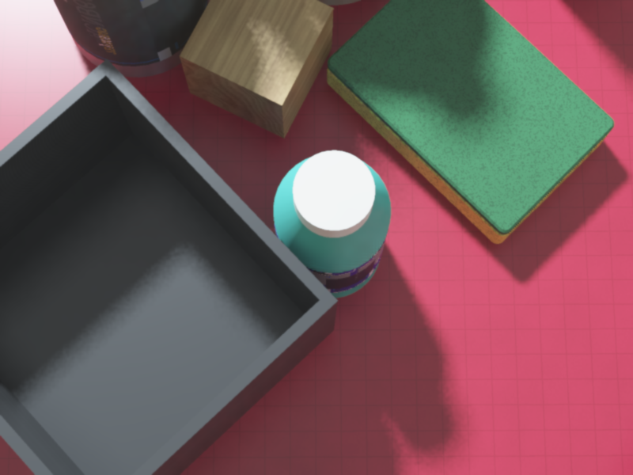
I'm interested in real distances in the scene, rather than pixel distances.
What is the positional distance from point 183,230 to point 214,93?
0.063 metres

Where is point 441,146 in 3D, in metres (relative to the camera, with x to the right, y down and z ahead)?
(0.054, -0.040, 0.552)

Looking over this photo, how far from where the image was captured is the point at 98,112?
52.6cm

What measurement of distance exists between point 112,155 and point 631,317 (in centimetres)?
24.2

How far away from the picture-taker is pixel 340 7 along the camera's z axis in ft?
1.946

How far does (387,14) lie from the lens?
22.23 inches

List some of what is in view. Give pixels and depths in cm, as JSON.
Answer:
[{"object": "bottle", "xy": [334, 219], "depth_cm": 46.5}, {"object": "block", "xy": [259, 57], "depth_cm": 53.7}]

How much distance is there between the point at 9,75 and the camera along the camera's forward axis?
0.585 m

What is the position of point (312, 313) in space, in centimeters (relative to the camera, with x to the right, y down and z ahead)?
(-0.1, 2.9, 48.1)

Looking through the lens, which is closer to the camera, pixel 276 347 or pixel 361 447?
pixel 276 347

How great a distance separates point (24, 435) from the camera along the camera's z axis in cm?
48.5

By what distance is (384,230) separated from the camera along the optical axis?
1.624 ft

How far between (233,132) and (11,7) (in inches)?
4.73

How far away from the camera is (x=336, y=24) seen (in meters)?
0.591

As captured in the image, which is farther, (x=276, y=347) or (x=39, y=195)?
(x=39, y=195)

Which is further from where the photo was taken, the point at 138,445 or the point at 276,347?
the point at 138,445

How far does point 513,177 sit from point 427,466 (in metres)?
0.130

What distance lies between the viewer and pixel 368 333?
1.841 feet
